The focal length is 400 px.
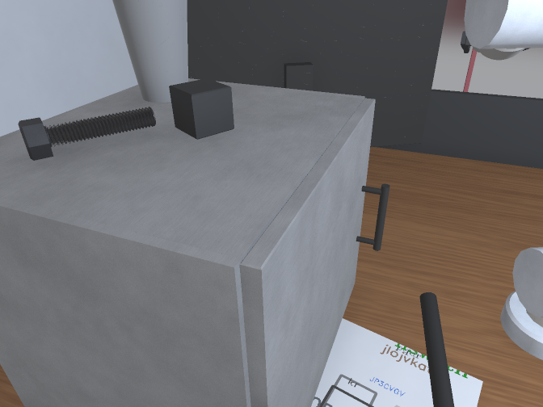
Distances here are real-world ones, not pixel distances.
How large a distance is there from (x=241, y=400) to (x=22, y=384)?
0.31 m

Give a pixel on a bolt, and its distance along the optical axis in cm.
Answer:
[80, 130], 37.2 cm

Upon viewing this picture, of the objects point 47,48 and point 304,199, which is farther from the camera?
point 47,48

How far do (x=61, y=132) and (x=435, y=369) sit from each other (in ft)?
1.52

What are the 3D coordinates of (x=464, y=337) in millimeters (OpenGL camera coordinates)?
(274, -190, -562)

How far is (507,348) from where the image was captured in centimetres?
54.4

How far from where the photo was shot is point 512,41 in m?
0.42

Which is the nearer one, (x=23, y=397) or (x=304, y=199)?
(x=304, y=199)

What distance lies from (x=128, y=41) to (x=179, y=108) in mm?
135

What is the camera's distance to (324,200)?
34.2cm

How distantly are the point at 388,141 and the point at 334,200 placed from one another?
62.3cm

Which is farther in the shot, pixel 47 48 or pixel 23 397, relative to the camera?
pixel 47 48

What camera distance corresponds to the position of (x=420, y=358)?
1.755 feet

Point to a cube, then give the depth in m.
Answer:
[202,107], 0.384 m

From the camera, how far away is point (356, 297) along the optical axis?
2.083 feet

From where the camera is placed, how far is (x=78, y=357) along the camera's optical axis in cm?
36.8

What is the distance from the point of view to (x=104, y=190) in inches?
12.26

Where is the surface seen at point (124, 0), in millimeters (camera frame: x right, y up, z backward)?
(-156, 217, -435)

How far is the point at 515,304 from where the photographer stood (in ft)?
1.85
